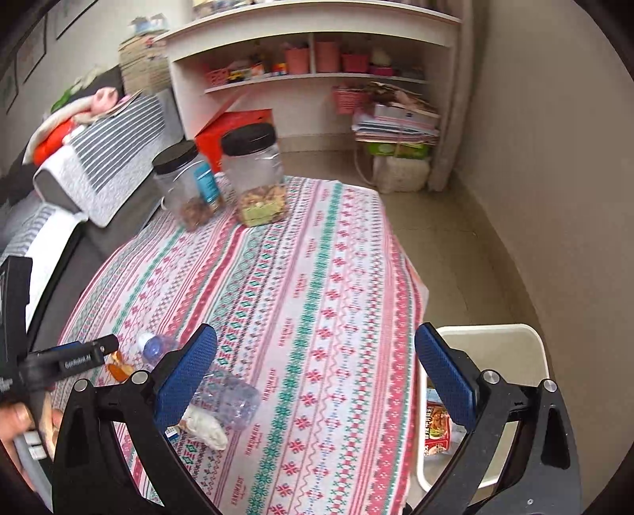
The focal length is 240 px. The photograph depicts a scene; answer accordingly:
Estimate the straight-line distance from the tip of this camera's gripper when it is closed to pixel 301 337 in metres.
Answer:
0.17

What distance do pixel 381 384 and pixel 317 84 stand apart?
3.966ft

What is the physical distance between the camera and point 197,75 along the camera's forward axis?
0.71 metres

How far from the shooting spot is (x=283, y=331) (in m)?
0.30

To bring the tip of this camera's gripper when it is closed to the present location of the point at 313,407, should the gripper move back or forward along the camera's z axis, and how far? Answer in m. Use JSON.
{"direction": "forward", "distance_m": 0.103}

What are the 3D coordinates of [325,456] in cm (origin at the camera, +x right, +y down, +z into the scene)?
(0.9, 20.7, 19.3)

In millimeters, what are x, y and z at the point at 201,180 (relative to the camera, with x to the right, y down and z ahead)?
(-208, -142, 390)

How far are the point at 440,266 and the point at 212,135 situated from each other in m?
0.94

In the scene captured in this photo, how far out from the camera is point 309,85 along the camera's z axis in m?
0.95

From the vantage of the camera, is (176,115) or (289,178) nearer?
(289,178)

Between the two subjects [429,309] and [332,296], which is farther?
[429,309]

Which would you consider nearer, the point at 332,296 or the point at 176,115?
the point at 332,296

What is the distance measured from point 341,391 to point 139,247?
485 mm

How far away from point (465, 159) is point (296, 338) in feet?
3.07

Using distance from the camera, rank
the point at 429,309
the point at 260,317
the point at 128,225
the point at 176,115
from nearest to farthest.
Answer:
the point at 260,317 < the point at 429,309 < the point at 128,225 < the point at 176,115

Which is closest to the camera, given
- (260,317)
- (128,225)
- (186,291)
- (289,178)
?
(260,317)

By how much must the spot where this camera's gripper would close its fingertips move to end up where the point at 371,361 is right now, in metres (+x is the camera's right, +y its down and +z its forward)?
(0.063, 0.085, 0.135)

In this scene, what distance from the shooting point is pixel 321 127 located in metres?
1.13

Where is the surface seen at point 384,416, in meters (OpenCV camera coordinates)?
(0.074, 0.173, 0.218)

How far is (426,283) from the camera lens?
0.64m

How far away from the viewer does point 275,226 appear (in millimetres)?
431

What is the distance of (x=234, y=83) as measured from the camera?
31.74 inches

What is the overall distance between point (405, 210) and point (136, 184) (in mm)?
1044

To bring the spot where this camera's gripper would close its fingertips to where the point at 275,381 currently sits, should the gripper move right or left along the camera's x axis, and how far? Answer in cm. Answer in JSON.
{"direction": "left", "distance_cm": 5.0}

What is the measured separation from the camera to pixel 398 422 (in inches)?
8.34

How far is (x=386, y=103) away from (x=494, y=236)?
0.59 meters

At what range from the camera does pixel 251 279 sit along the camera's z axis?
35.6 cm
